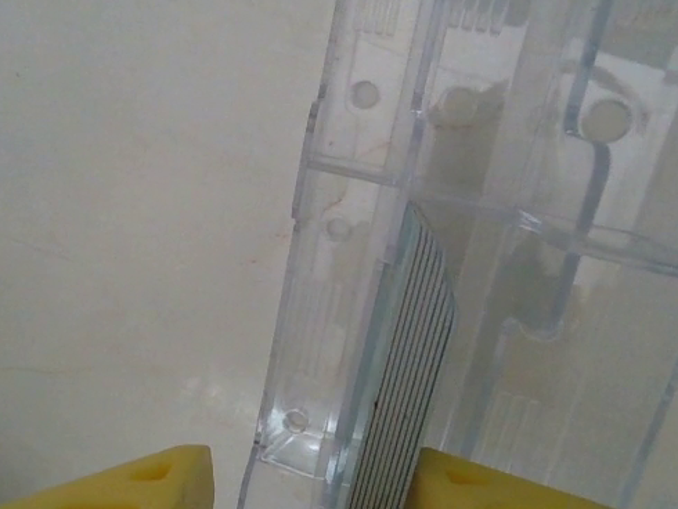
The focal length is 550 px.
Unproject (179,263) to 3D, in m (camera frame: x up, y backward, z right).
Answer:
(-0.003, -0.165, -0.050)

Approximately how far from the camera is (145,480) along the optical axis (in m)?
0.074

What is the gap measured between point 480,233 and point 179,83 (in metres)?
0.094

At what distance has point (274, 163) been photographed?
154mm

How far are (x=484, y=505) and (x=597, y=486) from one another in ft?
0.338

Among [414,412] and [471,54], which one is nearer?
[414,412]

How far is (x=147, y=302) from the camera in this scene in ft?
0.558

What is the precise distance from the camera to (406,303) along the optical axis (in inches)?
3.02

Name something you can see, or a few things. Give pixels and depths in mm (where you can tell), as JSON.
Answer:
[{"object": "clear plastic case", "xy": [523, 221]}, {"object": "thin teal-green credit card", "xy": [406, 401], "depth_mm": 80}]

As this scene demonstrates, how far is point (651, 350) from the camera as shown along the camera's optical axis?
0.472ft

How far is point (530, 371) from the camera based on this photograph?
0.151 m

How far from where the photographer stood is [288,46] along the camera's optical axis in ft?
0.482

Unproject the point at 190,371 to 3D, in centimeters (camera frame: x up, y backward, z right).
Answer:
(-3.8, -17.2, -4.8)

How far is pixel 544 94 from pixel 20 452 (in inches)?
8.40

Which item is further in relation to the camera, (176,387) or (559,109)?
(176,387)

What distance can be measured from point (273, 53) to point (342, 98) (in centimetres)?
2.3

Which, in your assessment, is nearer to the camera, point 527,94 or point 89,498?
point 89,498

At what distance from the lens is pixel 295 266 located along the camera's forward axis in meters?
0.158
